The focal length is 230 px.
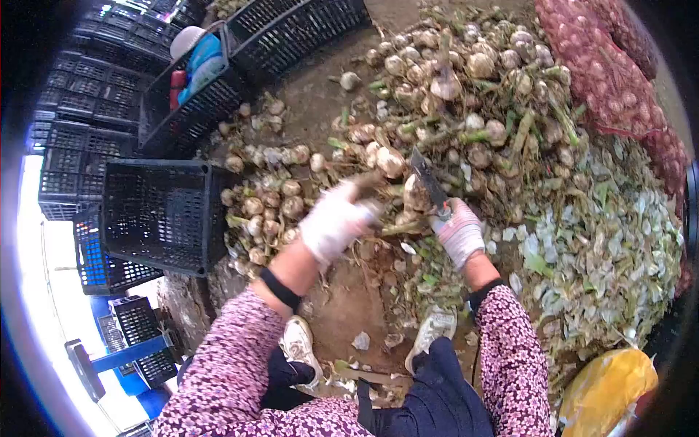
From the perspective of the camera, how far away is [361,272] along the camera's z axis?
0.568 metres

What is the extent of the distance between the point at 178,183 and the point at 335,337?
2.374 ft

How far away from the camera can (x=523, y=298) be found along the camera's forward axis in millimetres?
430

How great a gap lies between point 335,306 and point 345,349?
14.7 centimetres

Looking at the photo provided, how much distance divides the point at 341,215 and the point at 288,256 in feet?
0.298

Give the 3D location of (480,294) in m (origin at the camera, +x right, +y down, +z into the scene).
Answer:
(0.208, 0.136, 0.330)

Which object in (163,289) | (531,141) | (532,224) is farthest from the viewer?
(163,289)

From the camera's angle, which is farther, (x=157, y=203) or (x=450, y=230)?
(x=157, y=203)

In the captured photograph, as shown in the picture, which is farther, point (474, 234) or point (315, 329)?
point (315, 329)

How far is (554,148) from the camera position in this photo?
38.6cm

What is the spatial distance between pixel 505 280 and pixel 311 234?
0.501 meters

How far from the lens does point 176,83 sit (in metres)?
0.465

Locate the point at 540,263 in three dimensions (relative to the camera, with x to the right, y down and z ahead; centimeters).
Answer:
(47.1, 12.6, 43.8)

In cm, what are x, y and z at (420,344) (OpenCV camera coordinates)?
(14.7, 31.4, 46.8)

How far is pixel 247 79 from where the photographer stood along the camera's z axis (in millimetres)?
560

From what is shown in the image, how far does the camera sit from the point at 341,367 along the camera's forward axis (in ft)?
1.896

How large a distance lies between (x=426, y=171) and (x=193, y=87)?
71.6 centimetres

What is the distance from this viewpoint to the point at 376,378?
21.13 inches

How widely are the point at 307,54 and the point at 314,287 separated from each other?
0.746 meters

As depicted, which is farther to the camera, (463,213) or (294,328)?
(294,328)

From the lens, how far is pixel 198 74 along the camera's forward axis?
0.467 meters

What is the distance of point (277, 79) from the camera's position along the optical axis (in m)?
0.623

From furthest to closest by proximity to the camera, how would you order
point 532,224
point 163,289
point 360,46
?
1. point 163,289
2. point 360,46
3. point 532,224
